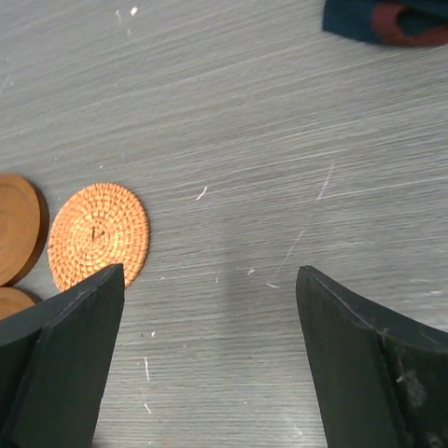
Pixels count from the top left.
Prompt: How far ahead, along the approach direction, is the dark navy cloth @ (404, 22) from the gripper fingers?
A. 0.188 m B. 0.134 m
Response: A.

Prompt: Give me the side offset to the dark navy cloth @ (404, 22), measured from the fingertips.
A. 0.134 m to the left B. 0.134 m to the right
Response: B.

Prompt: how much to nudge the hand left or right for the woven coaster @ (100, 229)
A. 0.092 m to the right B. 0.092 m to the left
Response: B.

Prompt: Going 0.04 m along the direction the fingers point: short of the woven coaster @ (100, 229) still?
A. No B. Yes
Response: B.

